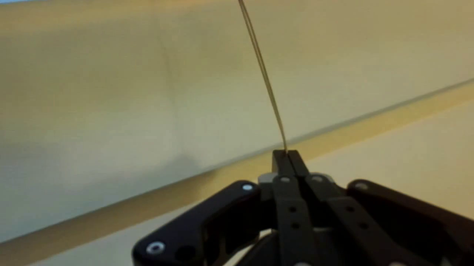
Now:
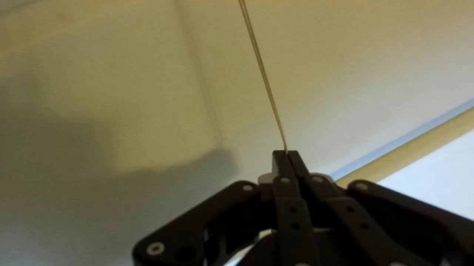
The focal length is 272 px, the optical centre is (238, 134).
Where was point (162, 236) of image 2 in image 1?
on the gripper
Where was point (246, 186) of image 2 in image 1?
on the gripper
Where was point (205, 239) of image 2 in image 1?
on the gripper
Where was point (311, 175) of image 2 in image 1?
on the gripper
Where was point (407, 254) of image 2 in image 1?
on the gripper
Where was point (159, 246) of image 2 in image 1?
on the gripper
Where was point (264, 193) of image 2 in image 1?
on the gripper
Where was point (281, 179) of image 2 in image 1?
on the gripper
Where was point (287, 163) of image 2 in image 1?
on the gripper
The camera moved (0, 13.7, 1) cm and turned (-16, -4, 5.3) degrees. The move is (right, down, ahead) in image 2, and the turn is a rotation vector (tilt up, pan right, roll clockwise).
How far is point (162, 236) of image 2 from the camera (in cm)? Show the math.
Match in image 1: it moves with the camera, so can't triangulate
Depth ≈ 9.0 cm
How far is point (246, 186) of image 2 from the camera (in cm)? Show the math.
Match in image 1: it moves with the camera, so can't triangulate
Depth ≈ 11.9 cm
